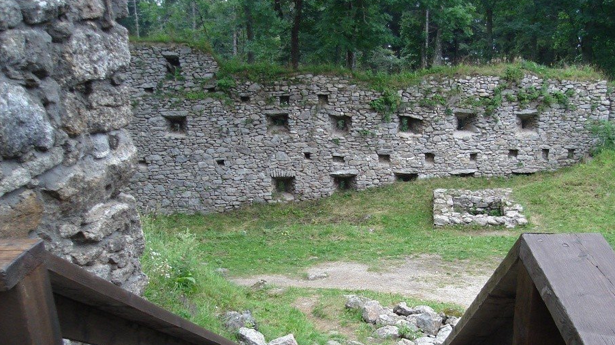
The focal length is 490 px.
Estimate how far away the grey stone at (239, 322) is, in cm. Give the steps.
Edge pixels: (223, 323), (255, 319)
Actual span ≈ 30.6 cm
Span in the image = √((255 - 223)² + (323 - 319)²) = 32 px
Distance = focal length · actual span / span in the image = 490 · 30.6 / 32 = 468.6 cm
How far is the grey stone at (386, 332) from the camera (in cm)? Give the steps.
Edge pixels: (375, 332), (399, 331)
Actual span ≈ 26.1 cm
Span in the image = √((399 - 375)² + (332 - 331)²) = 24 px
Distance = focal length · actual span / span in the image = 490 · 26.1 / 24 = 532.9 cm
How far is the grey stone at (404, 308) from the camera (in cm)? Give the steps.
Edge pixels: (392, 309), (413, 309)
Actual span ≈ 24.8 cm
Span in the image = 413 - 392 = 21 px
Distance = focal length · actual span / span in the image = 490 · 24.8 / 21 = 578.7 cm
